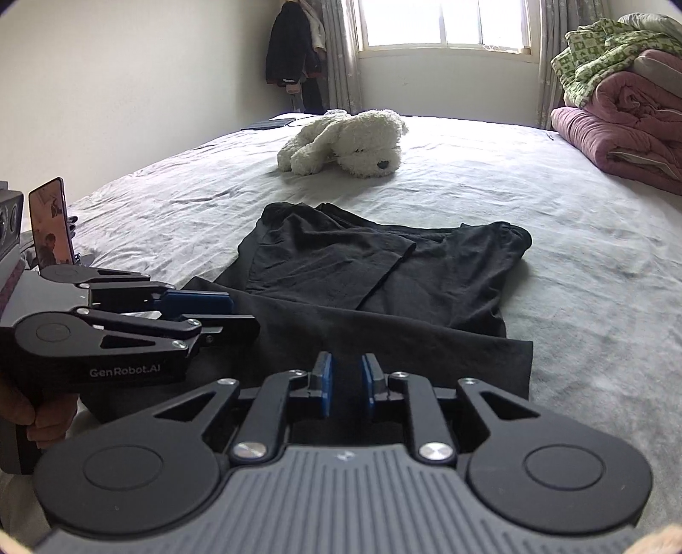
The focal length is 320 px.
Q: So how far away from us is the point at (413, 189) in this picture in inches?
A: Around 18.1 in
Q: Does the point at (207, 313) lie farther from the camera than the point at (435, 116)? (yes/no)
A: No
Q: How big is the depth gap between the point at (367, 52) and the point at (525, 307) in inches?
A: Around 74.2 in
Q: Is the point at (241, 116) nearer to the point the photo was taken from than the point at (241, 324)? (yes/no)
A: No
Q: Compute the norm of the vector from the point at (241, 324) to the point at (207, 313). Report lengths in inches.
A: Around 1.4 in
